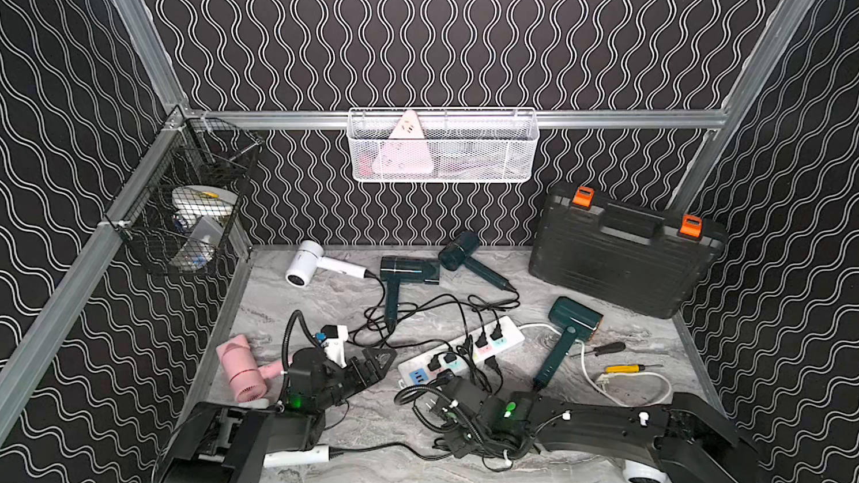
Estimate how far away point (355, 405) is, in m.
0.936
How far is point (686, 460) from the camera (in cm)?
44.0
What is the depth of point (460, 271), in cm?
117.6
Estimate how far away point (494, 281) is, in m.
1.133
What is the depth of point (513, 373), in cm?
98.4
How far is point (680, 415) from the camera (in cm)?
48.5
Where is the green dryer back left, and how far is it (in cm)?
(395, 270), 110.9 cm
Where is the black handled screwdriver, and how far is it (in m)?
(617, 346), 1.021 m
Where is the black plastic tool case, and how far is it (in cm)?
(651, 262), 94.7 cm
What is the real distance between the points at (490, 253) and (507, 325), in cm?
28.0
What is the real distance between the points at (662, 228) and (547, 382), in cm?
40.4
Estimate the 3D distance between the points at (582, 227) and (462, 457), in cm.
55.9
